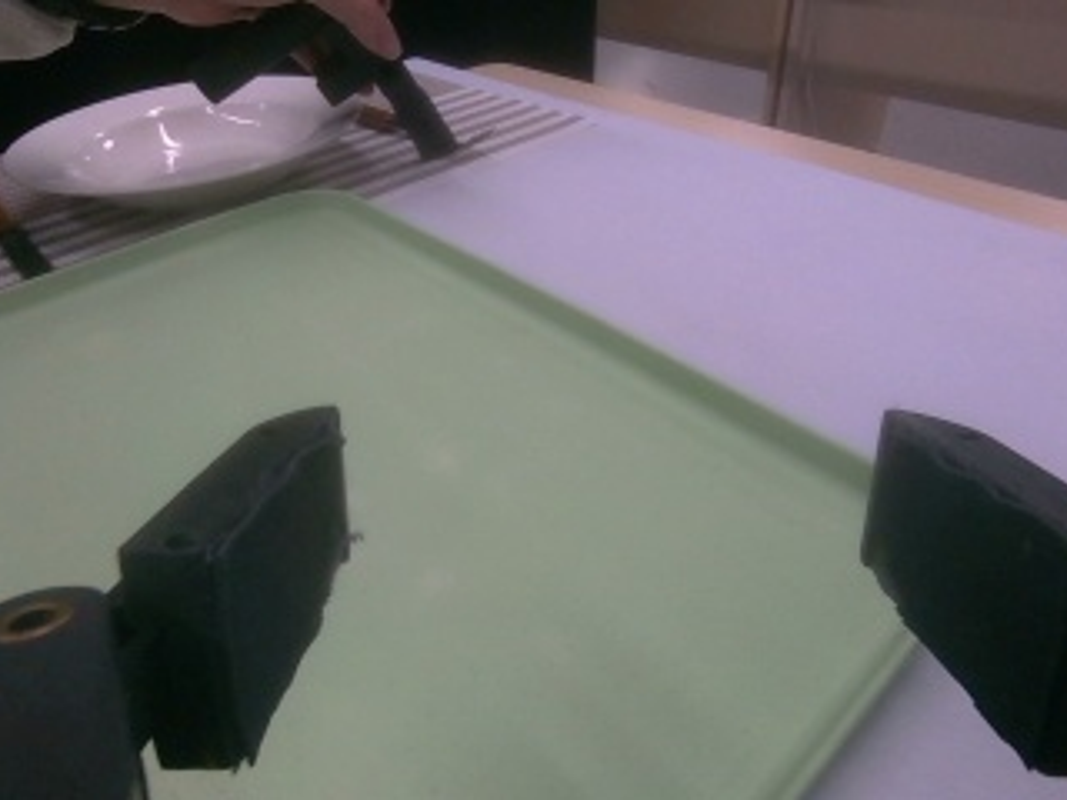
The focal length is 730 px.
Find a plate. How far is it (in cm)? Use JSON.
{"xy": [158, 148], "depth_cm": 48.0}
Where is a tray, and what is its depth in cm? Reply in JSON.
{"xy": [615, 631], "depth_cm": 20.6}
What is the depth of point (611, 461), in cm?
25.6
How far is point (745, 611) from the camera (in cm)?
20.9
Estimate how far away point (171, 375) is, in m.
0.302
